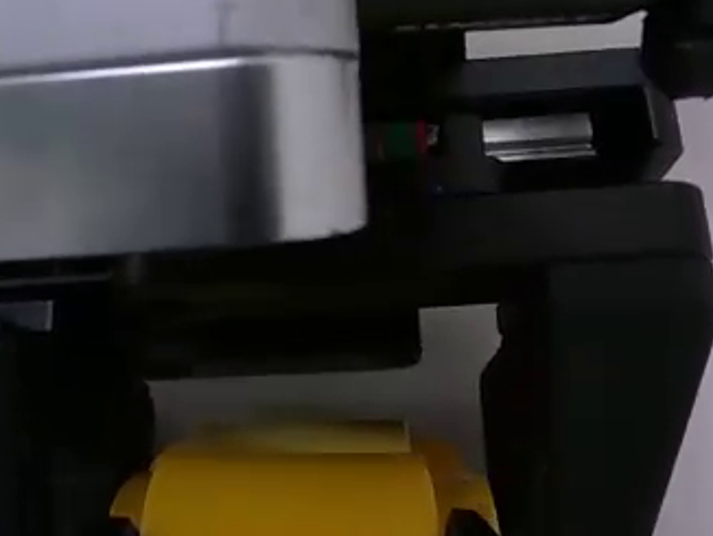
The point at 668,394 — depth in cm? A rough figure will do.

10

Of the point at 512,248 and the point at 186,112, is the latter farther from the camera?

no

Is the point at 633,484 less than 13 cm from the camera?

yes

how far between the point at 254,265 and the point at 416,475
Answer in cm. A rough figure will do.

3

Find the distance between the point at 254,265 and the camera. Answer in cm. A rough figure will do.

10

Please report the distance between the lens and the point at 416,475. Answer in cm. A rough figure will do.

9

